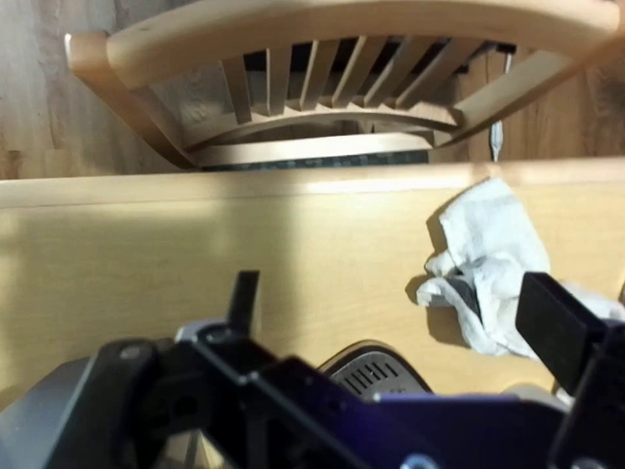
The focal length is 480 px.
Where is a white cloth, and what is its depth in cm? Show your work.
Pixel: (495, 251)
Endpoints: (473, 348), (497, 178)
Apparent size = sqrt((497 - 473)**2 + (348 - 178)**2) = 172 px
Actual size ~ 17.2 cm
Distance from the camera = focal length * actual size / apparent size = 480 * 17.2 / 172 = 48.0 cm
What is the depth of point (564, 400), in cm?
51.5
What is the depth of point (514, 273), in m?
0.442
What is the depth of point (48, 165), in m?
1.221
